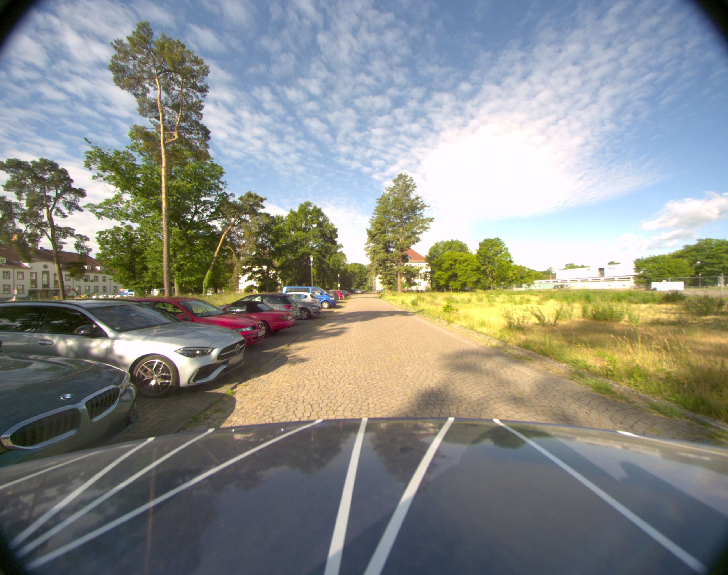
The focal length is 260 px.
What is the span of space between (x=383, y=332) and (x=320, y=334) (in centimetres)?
245

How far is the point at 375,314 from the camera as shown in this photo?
16.4m

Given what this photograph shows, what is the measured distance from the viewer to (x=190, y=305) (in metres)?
6.88

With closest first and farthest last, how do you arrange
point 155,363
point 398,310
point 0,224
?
1. point 155,363
2. point 398,310
3. point 0,224

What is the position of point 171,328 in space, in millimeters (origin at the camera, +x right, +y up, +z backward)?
(-4049, -786, -5326)

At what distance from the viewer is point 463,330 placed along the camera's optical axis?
32.3 feet

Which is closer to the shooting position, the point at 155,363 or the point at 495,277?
the point at 155,363

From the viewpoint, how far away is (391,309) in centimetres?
2024

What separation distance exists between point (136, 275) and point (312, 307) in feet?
226

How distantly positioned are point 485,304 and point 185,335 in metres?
20.6

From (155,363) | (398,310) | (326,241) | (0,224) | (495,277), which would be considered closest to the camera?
(155,363)

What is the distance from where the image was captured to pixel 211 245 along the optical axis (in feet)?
153

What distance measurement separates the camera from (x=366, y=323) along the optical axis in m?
12.5

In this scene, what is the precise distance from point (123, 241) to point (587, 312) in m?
78.9

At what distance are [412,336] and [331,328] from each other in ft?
13.3

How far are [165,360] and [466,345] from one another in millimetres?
7013

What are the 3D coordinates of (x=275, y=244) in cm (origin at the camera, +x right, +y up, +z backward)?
(-2057, 1059, -5859)

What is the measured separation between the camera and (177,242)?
4252 cm

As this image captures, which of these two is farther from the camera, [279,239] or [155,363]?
[279,239]

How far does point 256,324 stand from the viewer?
7.24 m

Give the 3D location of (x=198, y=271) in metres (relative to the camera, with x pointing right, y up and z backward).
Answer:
(-28.28, 3.25, -43.42)

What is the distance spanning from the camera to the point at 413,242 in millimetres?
64761

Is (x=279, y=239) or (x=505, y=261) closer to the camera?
(x=505, y=261)
